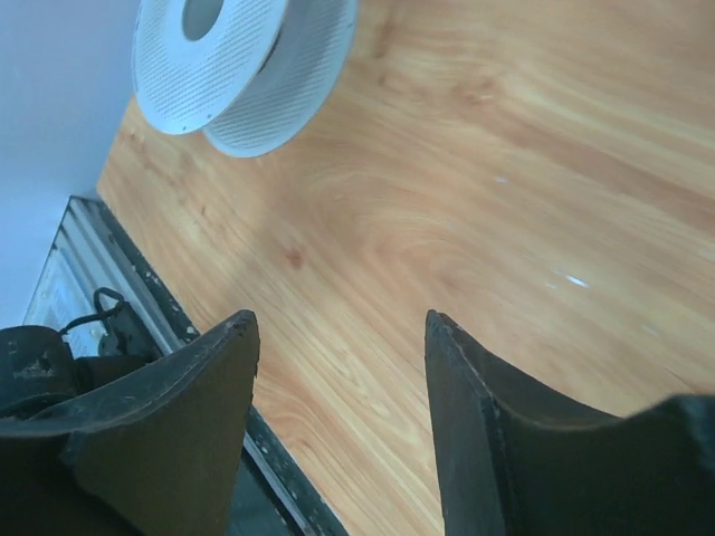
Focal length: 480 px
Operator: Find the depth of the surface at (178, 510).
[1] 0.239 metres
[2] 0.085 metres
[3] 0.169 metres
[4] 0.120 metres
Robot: 2
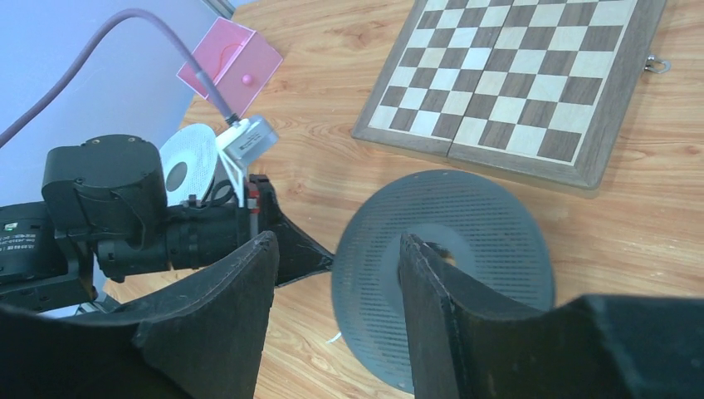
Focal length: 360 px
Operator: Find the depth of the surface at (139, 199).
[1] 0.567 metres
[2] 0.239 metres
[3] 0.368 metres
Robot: 2
